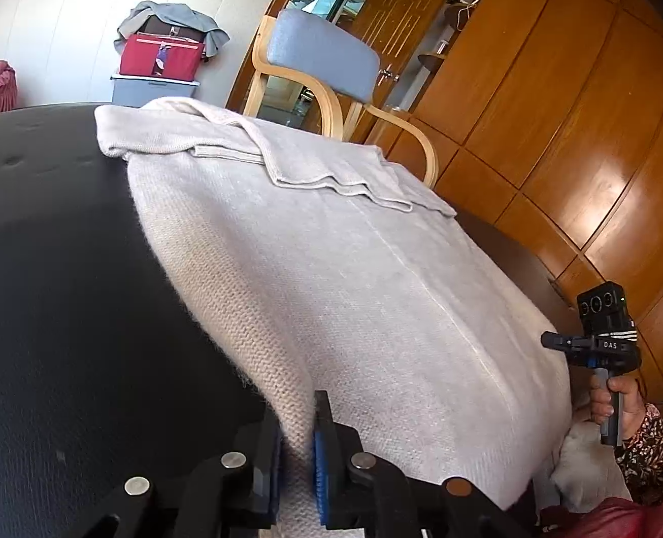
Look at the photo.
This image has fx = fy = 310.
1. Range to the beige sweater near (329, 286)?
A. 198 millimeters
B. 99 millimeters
A
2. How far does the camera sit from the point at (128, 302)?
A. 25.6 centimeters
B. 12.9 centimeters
B
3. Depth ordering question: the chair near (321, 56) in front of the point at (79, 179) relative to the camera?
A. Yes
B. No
B
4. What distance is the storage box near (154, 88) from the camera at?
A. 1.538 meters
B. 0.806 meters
A
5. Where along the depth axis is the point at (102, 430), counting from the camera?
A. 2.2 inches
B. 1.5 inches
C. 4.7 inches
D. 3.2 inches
D
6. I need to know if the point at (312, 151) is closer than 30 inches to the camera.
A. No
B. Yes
B
